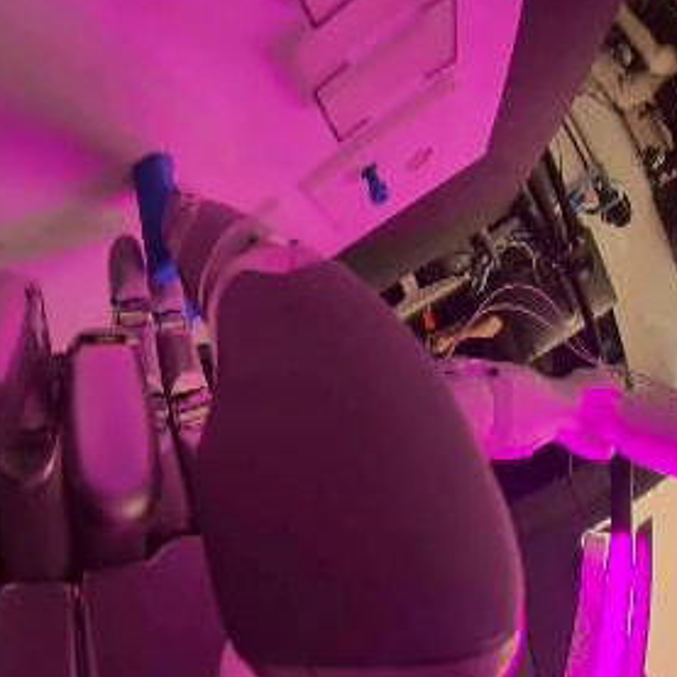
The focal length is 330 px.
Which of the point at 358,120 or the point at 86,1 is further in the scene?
the point at 358,120

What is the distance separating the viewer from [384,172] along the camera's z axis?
23.4cm

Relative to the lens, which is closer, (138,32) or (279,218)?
(138,32)

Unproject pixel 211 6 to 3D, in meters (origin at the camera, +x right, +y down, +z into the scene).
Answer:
(-0.035, -0.087, 0.079)

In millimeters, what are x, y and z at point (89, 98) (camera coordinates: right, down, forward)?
(-78, -66, 75)

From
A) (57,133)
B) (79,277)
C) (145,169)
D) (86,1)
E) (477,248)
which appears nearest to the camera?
(86,1)

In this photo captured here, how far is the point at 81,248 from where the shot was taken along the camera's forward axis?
0.128 meters

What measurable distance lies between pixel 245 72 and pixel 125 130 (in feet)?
0.167

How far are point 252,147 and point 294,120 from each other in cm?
2.4

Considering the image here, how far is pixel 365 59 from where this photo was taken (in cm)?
11.7

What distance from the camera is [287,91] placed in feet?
0.428

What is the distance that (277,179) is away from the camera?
0.183m

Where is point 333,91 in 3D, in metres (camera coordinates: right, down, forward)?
(0.002, -0.079, 0.120)

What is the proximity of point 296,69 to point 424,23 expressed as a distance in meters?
0.055

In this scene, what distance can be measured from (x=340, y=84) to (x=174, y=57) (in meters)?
0.065

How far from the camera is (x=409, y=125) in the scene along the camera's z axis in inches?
7.76

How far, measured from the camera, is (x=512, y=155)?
0.374m

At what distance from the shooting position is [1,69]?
46mm

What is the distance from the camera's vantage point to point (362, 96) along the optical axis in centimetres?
13.4

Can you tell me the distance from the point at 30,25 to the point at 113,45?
2.7 centimetres

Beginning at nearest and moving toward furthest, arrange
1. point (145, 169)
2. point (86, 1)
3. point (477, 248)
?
point (86, 1) → point (145, 169) → point (477, 248)

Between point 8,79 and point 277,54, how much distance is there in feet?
0.321

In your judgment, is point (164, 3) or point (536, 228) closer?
point (164, 3)
